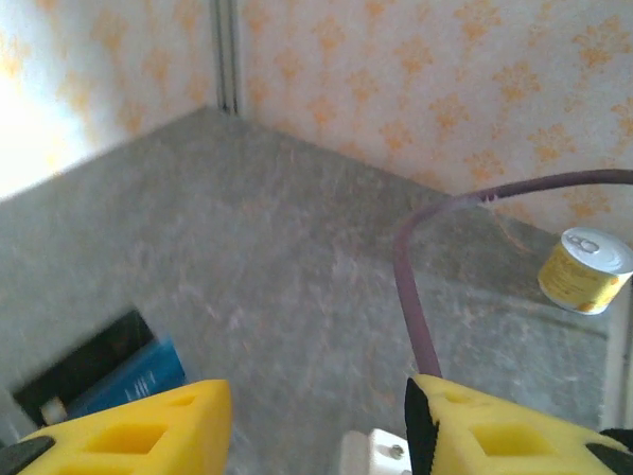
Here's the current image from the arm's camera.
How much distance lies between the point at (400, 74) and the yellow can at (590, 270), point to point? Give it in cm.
36.5 centimeters

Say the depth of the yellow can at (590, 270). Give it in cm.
42.7 centimeters

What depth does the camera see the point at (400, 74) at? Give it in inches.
24.2 inches

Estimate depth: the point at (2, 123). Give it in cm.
50.4 centimeters

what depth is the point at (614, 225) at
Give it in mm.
559 millimeters

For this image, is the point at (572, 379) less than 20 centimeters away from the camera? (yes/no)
no

